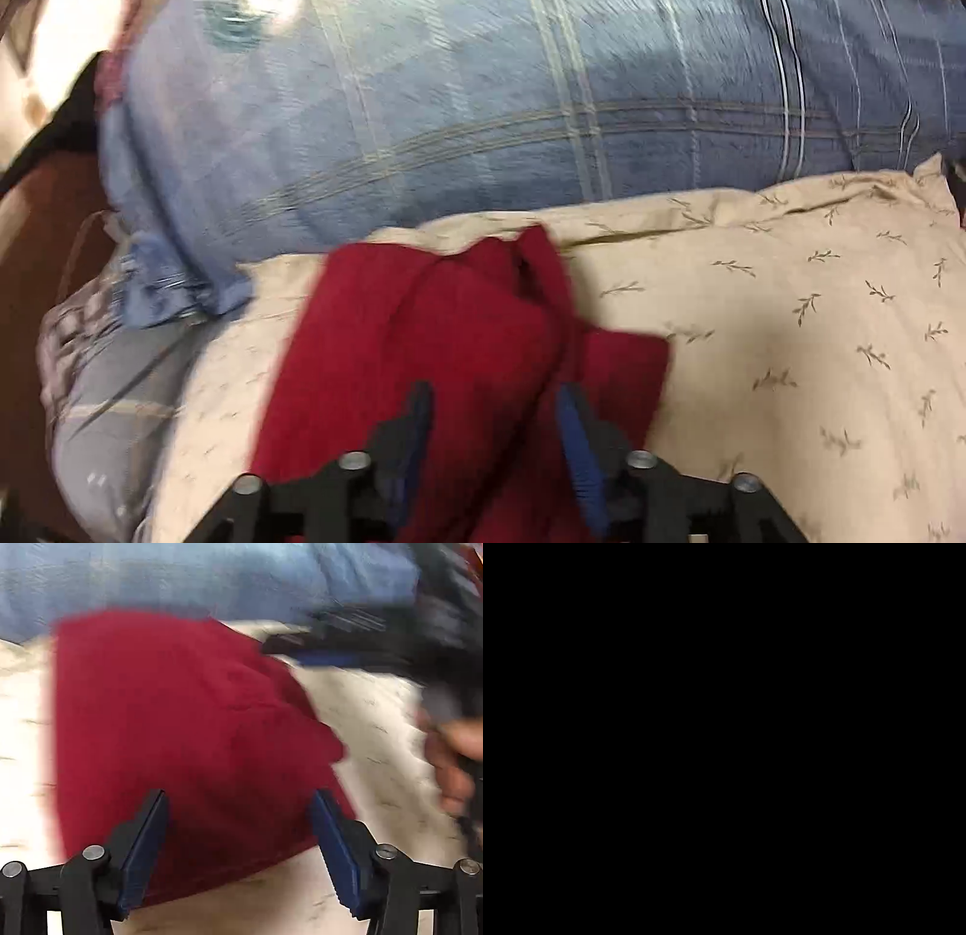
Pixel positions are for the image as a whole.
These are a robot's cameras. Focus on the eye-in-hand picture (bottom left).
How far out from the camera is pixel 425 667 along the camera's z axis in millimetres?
114

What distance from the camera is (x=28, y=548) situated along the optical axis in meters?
0.221

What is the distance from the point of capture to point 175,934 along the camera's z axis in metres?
0.141

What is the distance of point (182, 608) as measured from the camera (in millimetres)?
351

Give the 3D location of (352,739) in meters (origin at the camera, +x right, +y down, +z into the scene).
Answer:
(0.108, 0.002, 0.283)

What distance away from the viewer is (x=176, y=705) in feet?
0.669

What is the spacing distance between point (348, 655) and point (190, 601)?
0.910ft

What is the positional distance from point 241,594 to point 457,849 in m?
0.397

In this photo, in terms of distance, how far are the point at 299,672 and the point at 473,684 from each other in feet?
0.801

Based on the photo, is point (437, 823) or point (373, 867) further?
point (437, 823)

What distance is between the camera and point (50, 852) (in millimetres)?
149

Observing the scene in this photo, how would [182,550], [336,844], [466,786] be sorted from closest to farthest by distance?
[336,844] → [466,786] → [182,550]

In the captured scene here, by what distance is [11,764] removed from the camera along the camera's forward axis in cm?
18.0

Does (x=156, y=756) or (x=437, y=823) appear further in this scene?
(x=437, y=823)

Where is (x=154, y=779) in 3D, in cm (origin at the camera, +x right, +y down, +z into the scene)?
(-5.1, 2.4, 17.0)

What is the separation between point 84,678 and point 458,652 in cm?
23.5

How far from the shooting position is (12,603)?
0.795ft
